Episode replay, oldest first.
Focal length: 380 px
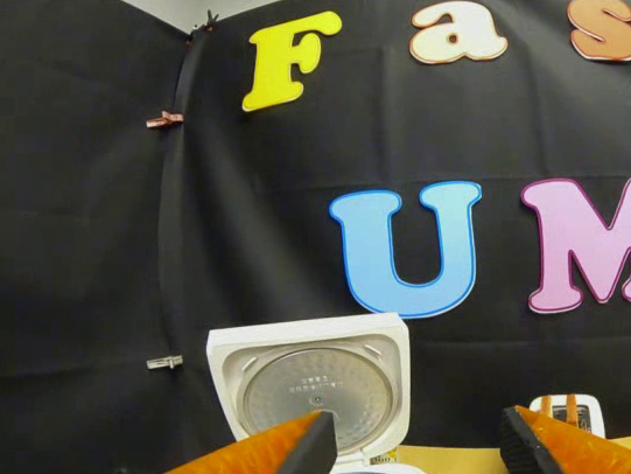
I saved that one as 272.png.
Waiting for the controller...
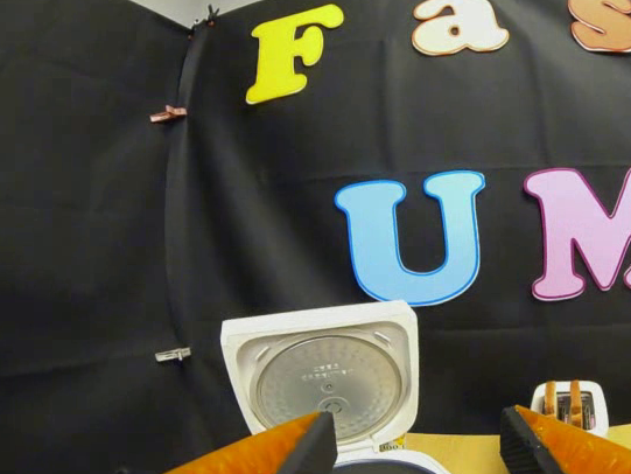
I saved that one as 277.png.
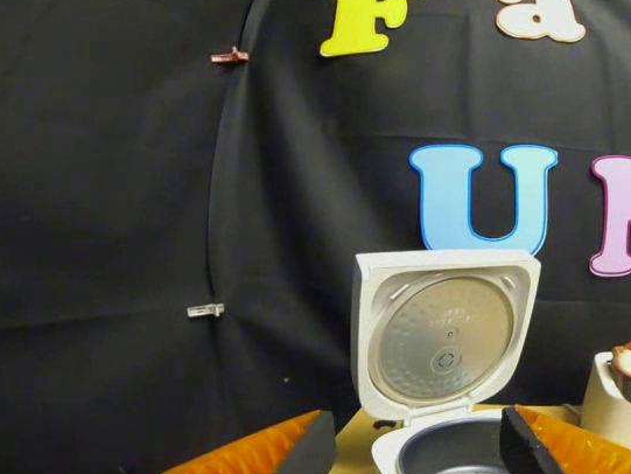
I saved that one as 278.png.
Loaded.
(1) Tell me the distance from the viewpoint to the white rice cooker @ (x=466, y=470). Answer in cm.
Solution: ~38.8 centimetres.
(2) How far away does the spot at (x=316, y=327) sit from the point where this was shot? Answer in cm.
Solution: ~88.4 centimetres.
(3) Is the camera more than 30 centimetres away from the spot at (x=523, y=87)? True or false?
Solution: True.
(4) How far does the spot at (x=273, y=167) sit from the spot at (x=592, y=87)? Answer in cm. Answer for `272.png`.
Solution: ~78.4 centimetres.
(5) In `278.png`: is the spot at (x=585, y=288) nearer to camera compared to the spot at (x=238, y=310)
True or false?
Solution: True.
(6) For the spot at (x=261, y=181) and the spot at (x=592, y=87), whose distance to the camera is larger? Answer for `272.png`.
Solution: The spot at (x=261, y=181).
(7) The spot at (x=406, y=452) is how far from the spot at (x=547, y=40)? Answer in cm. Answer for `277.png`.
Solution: ~99.3 centimetres.
